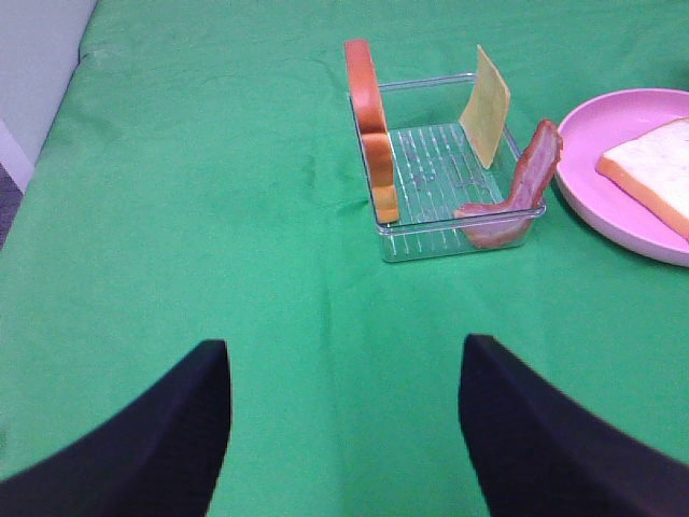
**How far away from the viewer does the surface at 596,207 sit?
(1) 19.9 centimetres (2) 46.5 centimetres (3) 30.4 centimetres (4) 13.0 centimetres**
2

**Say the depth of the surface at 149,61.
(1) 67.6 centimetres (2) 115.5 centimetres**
1

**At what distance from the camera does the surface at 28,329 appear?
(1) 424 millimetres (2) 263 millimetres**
1

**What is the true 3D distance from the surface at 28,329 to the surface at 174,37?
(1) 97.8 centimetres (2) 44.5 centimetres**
2

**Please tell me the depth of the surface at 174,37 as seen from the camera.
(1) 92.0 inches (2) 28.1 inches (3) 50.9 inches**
2

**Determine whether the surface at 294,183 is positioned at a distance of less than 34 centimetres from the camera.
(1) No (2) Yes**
1

